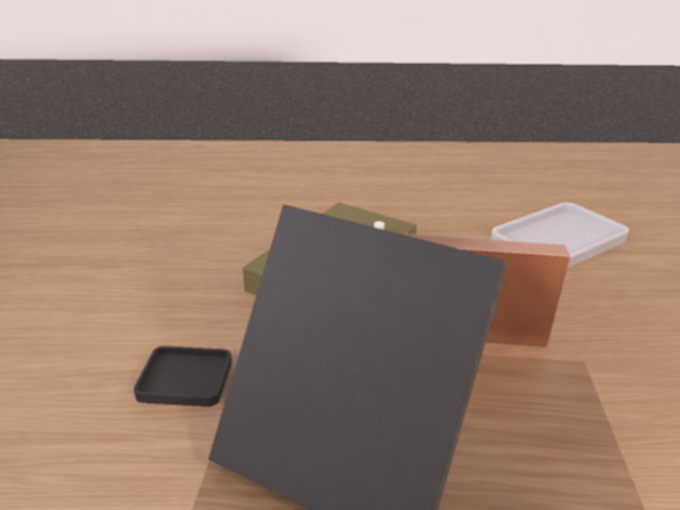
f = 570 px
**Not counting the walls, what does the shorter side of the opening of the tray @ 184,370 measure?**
around 61 millimeters

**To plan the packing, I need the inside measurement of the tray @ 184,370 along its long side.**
around 72 millimeters

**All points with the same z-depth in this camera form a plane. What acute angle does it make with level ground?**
around 59°

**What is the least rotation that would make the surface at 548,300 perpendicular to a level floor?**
around 0°

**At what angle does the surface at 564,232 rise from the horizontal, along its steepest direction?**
around 0°

